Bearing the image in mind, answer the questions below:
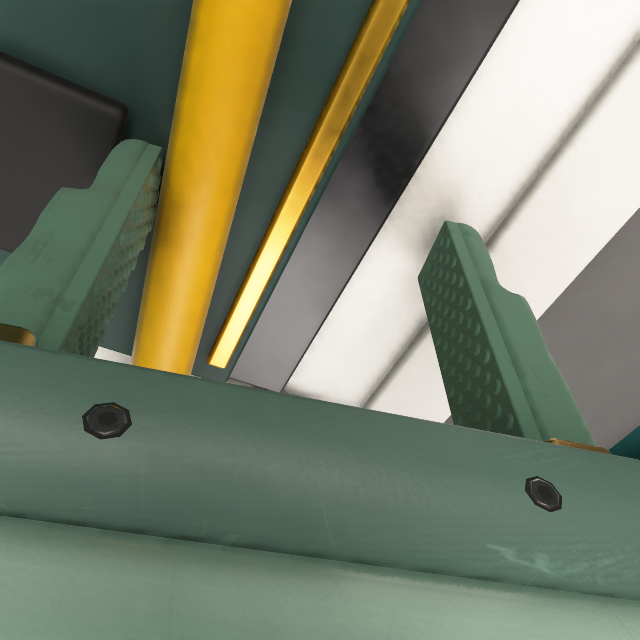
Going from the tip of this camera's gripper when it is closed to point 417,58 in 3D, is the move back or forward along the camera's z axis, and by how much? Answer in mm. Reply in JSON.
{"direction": "back", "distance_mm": 21}

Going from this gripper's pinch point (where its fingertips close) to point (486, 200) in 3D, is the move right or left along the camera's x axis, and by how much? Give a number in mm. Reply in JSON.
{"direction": "right", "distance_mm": 51}

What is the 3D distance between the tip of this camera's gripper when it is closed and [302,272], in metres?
0.021

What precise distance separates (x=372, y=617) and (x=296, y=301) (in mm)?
127

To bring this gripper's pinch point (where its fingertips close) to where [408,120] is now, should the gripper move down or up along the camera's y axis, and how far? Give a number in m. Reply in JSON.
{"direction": "up", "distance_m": 0.021}

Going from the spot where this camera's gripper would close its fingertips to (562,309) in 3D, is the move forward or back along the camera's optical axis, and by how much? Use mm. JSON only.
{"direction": "forward", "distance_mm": 47}

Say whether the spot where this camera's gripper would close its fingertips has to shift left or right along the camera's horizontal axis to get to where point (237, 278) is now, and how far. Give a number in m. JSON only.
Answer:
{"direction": "left", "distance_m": 0.019}

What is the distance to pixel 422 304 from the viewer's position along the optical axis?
179mm

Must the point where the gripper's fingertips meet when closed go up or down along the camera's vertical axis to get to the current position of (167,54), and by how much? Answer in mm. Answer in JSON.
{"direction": "up", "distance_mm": 31}

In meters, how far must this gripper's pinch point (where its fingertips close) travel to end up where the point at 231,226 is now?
0.019

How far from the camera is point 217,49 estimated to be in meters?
0.108

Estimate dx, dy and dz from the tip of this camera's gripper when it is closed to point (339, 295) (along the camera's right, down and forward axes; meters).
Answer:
(0.011, 0.020, 0.021)

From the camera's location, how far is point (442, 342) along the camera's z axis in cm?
13.4

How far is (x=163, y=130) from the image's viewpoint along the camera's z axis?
0.135m

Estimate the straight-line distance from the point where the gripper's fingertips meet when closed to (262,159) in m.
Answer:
0.019

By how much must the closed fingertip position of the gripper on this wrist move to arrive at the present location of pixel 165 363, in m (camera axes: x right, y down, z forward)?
(-0.038, 0.039, 0.009)

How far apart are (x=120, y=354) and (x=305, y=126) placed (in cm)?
9.8

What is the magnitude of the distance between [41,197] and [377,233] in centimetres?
8.7

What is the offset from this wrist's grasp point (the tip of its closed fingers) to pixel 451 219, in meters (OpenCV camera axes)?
(0.042, -0.001, 0.010)

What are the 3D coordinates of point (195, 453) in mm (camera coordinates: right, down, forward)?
(-13, 14, 58)
